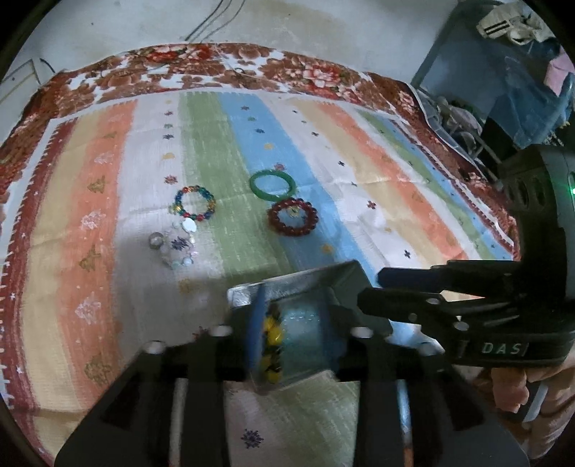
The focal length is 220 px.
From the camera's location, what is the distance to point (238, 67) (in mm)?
632

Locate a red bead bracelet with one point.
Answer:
[293, 217]

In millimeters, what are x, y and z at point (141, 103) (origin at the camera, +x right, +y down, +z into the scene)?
(-384, -341, 390)

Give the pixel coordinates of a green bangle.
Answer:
(273,185)

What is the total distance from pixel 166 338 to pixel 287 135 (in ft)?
1.470

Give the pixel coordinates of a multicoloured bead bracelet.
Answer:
(195, 203)

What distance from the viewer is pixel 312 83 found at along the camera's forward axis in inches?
29.46

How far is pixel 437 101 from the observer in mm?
1102

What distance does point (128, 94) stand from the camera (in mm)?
404

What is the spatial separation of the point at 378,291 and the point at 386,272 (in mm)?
42

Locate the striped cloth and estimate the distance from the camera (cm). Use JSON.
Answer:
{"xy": [108, 216], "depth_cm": 23.2}

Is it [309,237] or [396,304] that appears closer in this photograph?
[396,304]

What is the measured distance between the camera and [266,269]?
27.1 centimetres

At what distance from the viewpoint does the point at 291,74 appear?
28.22 inches

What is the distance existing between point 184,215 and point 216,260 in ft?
0.271

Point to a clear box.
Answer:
(302, 323)

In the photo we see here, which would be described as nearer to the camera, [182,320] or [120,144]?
[182,320]

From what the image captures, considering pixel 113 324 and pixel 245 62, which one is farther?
pixel 245 62

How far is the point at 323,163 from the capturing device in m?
0.436

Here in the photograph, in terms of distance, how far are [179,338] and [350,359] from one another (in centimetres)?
19.3

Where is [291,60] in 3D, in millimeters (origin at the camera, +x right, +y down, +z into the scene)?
(3, -748, 719)

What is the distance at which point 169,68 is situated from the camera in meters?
0.518

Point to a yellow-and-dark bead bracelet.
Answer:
[271,334]
